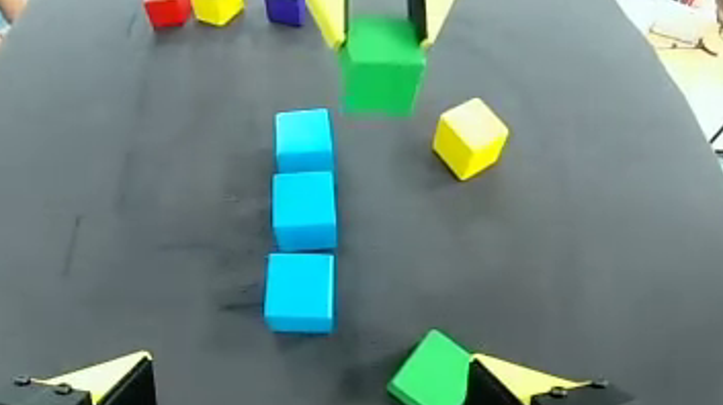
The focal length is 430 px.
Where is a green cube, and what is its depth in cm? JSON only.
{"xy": [427, 383], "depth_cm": 16.4}
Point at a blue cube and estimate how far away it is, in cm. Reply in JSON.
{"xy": [300, 281], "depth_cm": 19.1}
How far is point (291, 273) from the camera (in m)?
0.19
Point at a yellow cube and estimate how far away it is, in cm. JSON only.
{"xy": [474, 133], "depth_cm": 22.4}
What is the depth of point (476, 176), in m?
0.25
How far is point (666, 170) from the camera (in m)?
0.24
